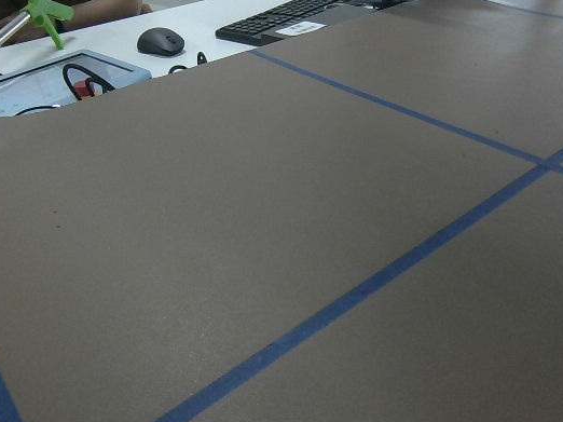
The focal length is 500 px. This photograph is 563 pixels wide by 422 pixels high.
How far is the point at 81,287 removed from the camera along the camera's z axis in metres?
0.302

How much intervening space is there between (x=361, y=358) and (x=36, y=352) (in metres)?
0.171

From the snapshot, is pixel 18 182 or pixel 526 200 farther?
pixel 18 182

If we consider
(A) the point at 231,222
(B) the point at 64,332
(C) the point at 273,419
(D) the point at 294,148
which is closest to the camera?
(C) the point at 273,419

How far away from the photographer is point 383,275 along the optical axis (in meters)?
0.302

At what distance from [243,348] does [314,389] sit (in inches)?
1.71

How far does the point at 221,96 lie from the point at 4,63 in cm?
65.4

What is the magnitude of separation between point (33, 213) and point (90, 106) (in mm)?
192

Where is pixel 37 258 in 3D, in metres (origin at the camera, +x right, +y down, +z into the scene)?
(-0.161, 0.031, 0.326)

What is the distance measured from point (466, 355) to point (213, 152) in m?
0.264

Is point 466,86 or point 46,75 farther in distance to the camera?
point 46,75

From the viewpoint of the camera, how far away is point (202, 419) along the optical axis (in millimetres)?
229

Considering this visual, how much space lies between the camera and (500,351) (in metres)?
0.256

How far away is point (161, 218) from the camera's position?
0.357m

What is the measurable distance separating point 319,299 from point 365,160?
0.161 m

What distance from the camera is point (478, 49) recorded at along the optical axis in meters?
0.615

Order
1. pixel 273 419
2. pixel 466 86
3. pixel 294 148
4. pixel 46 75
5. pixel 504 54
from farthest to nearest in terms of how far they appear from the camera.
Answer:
pixel 46 75
pixel 504 54
pixel 466 86
pixel 294 148
pixel 273 419

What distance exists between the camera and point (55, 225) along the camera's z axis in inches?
13.98

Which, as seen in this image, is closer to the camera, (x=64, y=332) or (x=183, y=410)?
(x=183, y=410)

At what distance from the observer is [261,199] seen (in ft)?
1.223

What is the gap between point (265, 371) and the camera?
0.817 feet

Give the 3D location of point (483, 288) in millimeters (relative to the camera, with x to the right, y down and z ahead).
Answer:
(116, 44, 291)

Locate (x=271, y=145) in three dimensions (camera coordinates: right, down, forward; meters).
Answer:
(-0.009, -0.058, 0.441)
